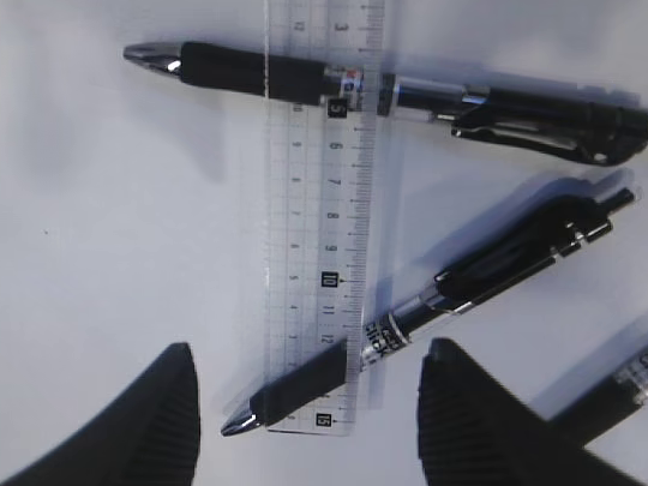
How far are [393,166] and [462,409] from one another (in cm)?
9.3

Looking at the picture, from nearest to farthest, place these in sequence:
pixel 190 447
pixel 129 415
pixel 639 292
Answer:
pixel 129 415
pixel 190 447
pixel 639 292

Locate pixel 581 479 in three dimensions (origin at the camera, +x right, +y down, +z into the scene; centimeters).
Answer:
(3.1, 2.8, 7.2)

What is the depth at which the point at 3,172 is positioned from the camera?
0.590 feet

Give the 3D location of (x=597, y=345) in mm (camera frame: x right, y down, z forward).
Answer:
(85, 32, 188)

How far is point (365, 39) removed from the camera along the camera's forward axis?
15.8 cm

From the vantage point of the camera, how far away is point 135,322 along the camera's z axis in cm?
19.7

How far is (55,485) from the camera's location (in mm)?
70

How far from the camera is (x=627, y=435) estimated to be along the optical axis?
0.200 metres

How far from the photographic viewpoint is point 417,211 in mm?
176

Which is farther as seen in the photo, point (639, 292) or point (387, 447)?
point (387, 447)

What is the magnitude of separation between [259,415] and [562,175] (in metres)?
0.120

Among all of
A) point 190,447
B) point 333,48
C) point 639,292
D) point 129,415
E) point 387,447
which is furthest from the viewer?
point 387,447

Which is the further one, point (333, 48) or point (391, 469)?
point (391, 469)

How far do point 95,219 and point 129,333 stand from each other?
0.041 meters

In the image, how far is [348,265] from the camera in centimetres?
18.1

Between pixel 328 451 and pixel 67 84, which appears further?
pixel 328 451

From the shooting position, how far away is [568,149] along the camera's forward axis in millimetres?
159

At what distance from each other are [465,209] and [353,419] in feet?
0.275

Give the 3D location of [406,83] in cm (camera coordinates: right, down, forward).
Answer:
(2.2, -4.3, 15.7)

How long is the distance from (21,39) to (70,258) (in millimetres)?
68

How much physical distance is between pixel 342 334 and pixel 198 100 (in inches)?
3.33

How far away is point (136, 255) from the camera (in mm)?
187
